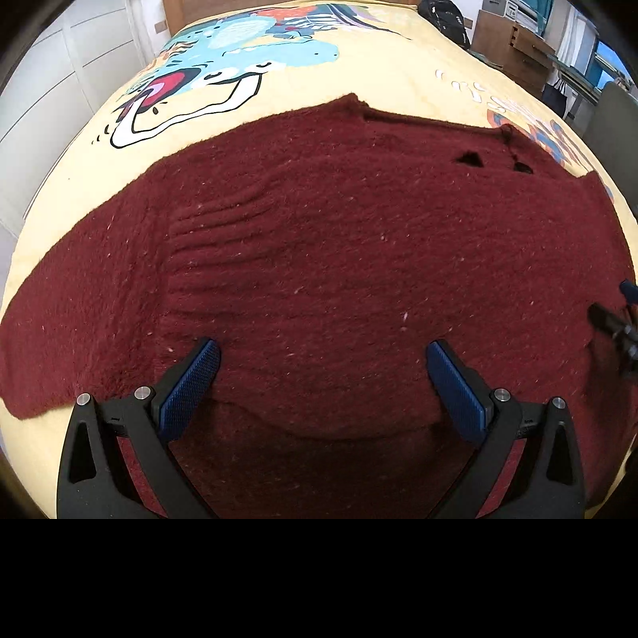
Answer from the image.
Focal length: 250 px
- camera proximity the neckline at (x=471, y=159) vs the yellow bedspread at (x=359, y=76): the neckline
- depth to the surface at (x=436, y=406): 0.091 metres
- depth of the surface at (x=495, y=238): 0.128 metres
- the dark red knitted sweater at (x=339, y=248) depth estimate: 0.124 metres
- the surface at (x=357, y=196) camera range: 0.137 metres
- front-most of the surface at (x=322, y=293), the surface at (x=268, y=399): the surface at (x=268, y=399)
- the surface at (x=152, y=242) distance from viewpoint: 0.123 metres
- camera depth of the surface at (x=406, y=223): 0.130 metres
